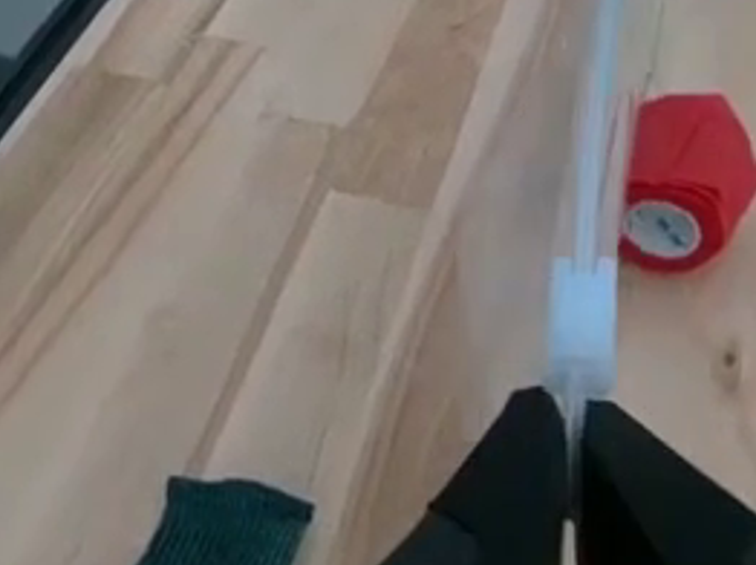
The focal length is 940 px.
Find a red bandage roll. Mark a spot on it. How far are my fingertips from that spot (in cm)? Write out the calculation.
Where the fingertips would meet: pixel (574, 433), depth ≈ 10.9 cm
Red bandage roll: pixel (691, 183), depth ≈ 33.7 cm
Forward = object depth - fingertip depth = 33.7 - 10.9 = 22.8 cm
Right of the fingertips ≈ 6.4 cm
Down from the fingertips ≈ -5.1 cm
Distance = sqrt(forward^2 + right^2 + down^2) = sqrt(22.8^2 + 6.4^2 + (-5.1)^2) = 24.2 cm
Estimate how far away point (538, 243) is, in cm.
38.1
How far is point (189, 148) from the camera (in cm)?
39.6
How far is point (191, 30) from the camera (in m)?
0.439
